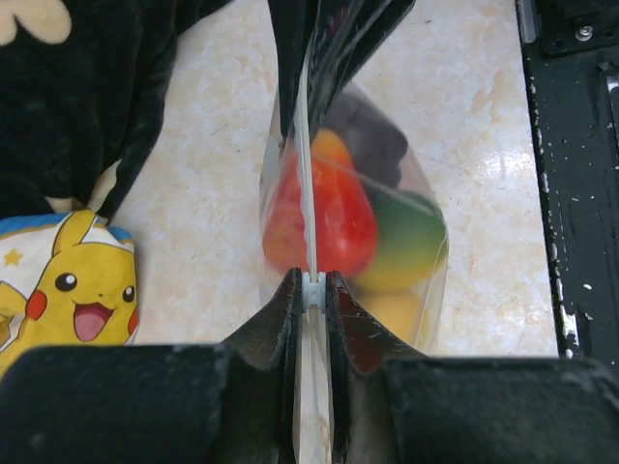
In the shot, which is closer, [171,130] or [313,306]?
[313,306]

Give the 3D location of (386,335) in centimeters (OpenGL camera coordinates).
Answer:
(1.6, -2.3, -8.5)

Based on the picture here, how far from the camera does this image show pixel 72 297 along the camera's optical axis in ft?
1.228

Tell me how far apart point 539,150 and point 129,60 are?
428 millimetres

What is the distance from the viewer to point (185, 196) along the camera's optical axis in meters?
0.445

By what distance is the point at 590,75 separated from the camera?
1.137ft

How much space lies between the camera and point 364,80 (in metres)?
0.409

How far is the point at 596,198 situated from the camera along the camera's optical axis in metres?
0.332

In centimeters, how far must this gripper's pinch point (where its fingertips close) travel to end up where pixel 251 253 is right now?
27.2

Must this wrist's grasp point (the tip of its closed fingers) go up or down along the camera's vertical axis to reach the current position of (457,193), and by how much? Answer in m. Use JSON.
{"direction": "up", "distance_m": 0.057}

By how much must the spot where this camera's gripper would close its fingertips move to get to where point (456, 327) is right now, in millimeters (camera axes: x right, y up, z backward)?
(130, -69, -199)

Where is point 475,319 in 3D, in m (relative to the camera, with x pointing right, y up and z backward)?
(0.148, -0.080, -0.346)

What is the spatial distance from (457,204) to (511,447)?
0.360 meters

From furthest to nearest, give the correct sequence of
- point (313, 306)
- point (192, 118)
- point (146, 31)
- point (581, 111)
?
point (192, 118), point (146, 31), point (581, 111), point (313, 306)

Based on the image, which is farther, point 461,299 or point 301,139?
point 461,299

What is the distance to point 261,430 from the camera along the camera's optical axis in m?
0.060

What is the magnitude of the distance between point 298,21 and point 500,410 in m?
0.128

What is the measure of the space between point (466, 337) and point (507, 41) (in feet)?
0.971

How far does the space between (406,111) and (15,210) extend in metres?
0.422

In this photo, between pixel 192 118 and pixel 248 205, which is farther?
pixel 192 118

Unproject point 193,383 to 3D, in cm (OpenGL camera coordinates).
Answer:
(-1.1, -1.3, -3.4)

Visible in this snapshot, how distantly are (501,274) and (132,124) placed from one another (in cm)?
44.0

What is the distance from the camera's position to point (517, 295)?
1.114 ft

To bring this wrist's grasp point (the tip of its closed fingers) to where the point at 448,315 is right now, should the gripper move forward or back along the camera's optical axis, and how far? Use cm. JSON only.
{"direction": "forward", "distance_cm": 20.3}

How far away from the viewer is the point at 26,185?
39.1cm

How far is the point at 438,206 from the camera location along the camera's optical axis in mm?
368

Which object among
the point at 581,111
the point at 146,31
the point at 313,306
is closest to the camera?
the point at 313,306
